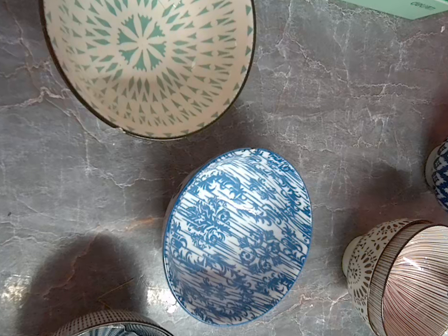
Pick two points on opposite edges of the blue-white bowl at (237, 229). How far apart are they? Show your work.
True size ~ 11.1 cm
Opposite edges: (164, 237), (310, 237)
Size in pixels = 310 - 164 = 146 px
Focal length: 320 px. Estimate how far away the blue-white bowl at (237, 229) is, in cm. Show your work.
Distance from the camera = focal length * true size / size in pixels = 320 * 11.1 / 146 = 24.3 cm
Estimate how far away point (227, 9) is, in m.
0.199
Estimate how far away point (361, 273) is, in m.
0.289
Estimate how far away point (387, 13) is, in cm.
31.3
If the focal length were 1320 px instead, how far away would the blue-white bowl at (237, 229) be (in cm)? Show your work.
Distance from the camera = focal length * true size / size in pixels = 1320 * 11.1 / 146 = 100.4 cm
